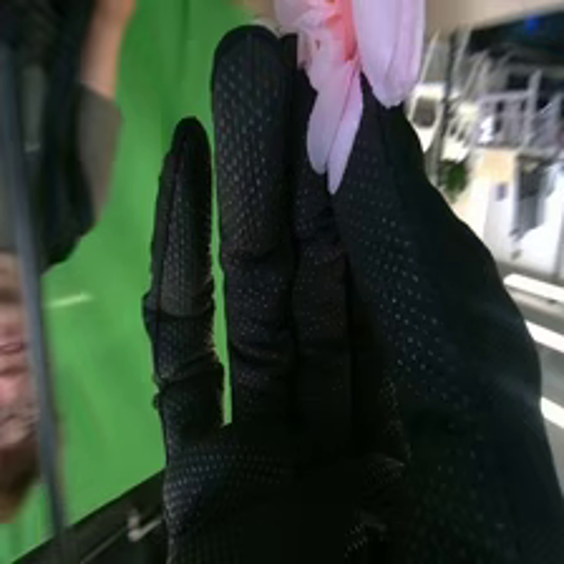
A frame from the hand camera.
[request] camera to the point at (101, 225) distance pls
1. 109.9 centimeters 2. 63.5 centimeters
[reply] 1. 109.9 centimeters
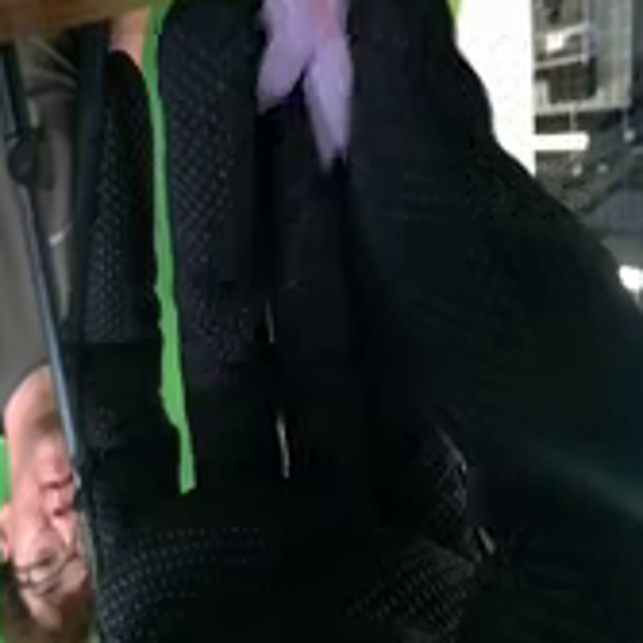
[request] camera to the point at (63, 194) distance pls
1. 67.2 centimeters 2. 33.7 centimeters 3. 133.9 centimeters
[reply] 1. 67.2 centimeters
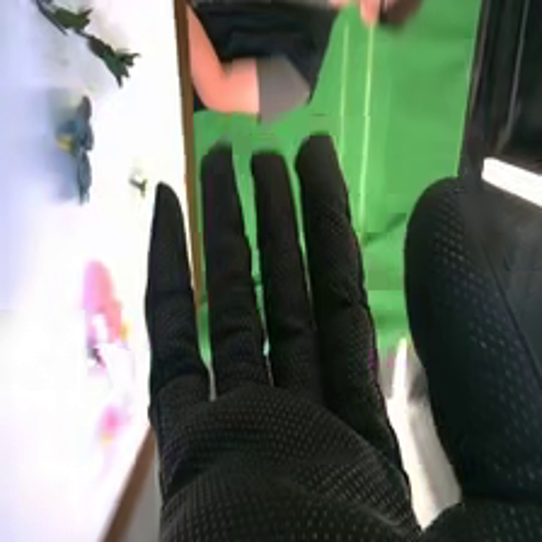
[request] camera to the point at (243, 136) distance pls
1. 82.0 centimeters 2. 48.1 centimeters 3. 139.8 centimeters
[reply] 3. 139.8 centimeters
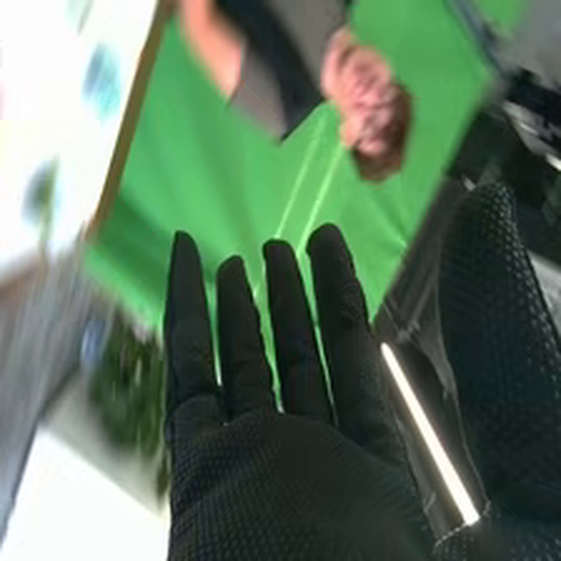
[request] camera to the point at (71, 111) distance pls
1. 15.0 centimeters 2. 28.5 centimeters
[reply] 2. 28.5 centimeters
